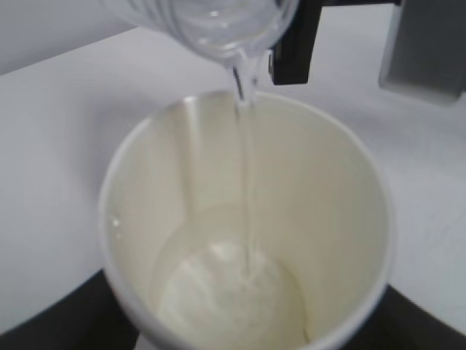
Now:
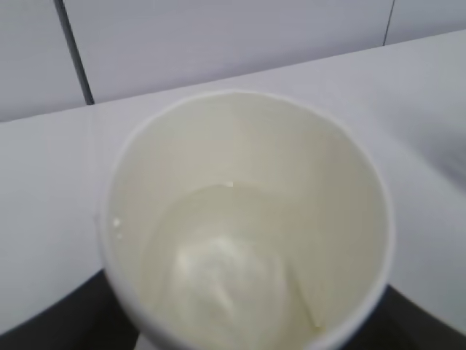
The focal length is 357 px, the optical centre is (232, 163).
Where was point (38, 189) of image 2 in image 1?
out of view
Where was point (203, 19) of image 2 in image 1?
out of view
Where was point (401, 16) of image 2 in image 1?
out of view
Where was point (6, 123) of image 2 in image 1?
out of view
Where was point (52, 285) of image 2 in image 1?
out of view
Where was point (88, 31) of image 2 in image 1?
out of view
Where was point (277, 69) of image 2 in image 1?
[54, 62]
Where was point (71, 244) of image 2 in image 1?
out of view
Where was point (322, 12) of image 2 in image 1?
out of view
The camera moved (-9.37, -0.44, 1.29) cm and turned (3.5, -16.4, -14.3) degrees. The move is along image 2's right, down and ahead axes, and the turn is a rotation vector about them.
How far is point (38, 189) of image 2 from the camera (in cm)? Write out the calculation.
Same point in image 1: out of view, so can't triangulate
Depth: about 26.6 cm
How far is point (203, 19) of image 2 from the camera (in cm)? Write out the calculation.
Same point in image 1: out of view, so can't triangulate
Depth: about 35.1 cm
